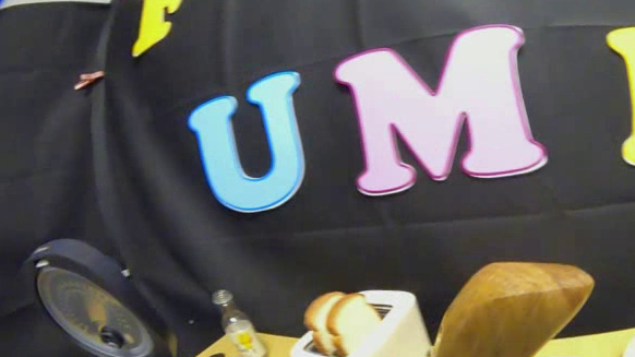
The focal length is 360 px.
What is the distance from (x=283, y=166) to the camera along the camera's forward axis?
752mm

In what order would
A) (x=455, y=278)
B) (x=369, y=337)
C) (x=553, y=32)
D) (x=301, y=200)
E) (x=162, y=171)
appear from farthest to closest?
(x=162, y=171) > (x=301, y=200) > (x=455, y=278) > (x=553, y=32) > (x=369, y=337)

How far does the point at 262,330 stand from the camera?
85.5 centimetres

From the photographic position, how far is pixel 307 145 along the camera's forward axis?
718 mm

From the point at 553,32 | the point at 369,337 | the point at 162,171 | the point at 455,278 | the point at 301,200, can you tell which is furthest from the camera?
the point at 162,171

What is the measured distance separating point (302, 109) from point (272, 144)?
0.356 ft

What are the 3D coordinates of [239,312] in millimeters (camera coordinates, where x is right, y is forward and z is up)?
(-180, 662, -294)

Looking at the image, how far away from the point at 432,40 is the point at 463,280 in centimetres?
52.7

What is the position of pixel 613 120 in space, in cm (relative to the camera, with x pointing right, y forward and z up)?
(50.1, 44.3, 13.3)

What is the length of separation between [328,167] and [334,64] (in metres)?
0.23

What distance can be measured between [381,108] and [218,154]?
0.42 meters

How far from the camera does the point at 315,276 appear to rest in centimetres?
76.1

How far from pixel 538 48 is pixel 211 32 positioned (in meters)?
0.76

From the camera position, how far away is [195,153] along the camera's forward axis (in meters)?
0.87

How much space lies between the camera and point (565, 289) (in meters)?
0.06

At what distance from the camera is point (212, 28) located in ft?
2.63

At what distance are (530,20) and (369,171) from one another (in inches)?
17.68

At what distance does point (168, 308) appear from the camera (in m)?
1.01

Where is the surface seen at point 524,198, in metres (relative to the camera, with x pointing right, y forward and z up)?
(0.361, 0.537, -0.037)

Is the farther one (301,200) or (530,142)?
(301,200)

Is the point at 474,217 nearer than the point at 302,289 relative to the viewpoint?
Yes

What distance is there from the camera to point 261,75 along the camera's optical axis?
747mm
